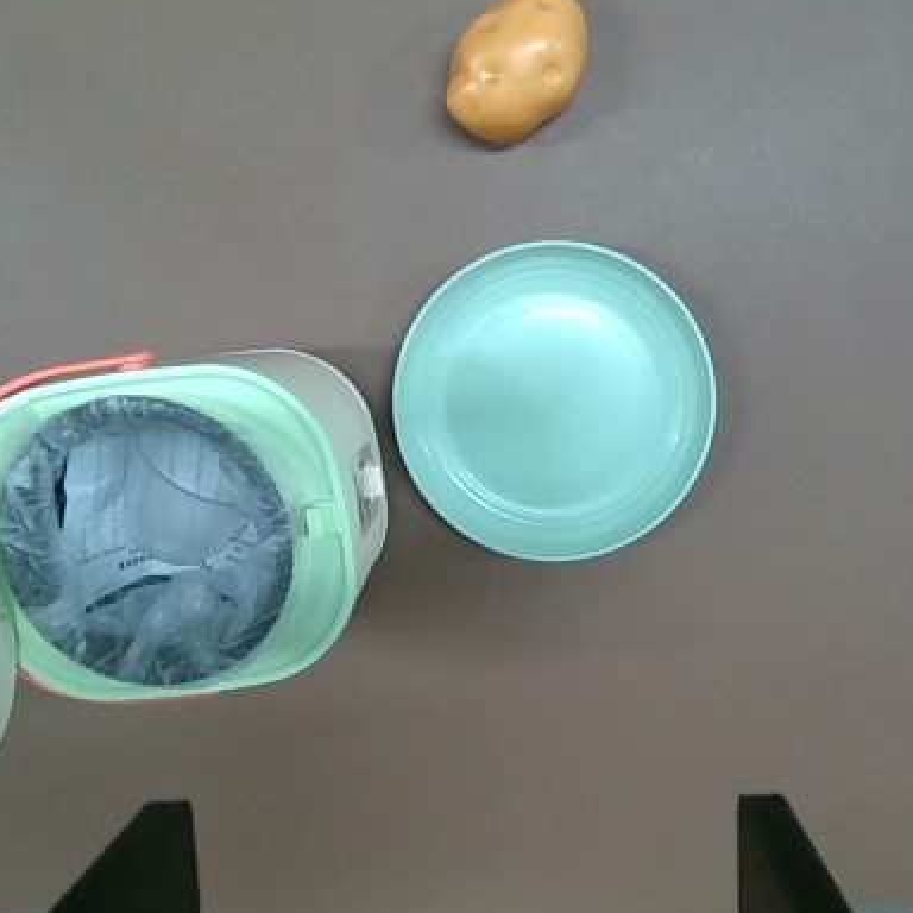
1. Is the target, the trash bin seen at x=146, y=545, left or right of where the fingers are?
left
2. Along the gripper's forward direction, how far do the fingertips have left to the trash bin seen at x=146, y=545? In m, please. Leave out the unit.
0.270
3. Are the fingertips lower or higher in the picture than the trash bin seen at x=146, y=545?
lower
